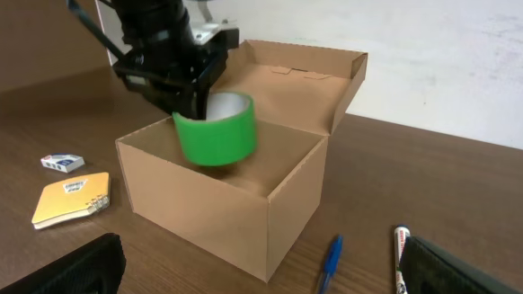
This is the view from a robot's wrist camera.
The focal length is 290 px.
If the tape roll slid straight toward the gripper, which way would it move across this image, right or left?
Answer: right
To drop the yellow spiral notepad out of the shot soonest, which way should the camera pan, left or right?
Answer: right
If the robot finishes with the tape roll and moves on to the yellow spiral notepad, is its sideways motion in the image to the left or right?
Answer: left
